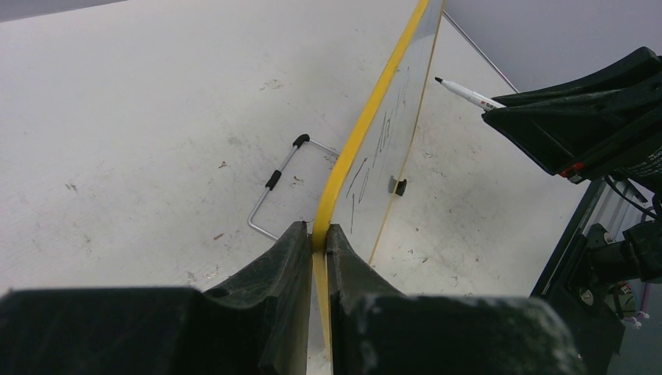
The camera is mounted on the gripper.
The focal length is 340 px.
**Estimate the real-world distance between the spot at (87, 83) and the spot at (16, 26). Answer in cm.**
About 11 centimetres.

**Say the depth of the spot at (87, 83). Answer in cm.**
The camera is 40 centimetres from the spot at (87, 83).

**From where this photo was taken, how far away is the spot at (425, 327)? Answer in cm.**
Approximately 3 centimetres.

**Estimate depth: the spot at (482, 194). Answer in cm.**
It's roughly 57 centimetres from the lens.

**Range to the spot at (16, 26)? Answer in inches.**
Its depth is about 16 inches.

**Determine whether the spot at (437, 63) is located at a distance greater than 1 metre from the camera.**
No.

